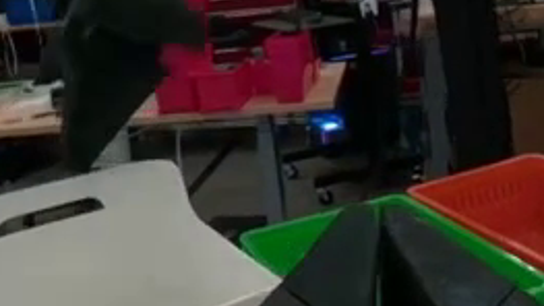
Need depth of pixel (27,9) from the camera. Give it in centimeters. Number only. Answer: 432.7
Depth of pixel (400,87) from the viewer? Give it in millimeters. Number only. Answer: 3222
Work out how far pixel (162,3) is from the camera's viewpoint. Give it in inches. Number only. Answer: 12.4
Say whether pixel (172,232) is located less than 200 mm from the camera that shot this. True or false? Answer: False
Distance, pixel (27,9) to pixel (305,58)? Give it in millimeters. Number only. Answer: 2729
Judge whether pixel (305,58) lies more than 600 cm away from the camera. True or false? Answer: False
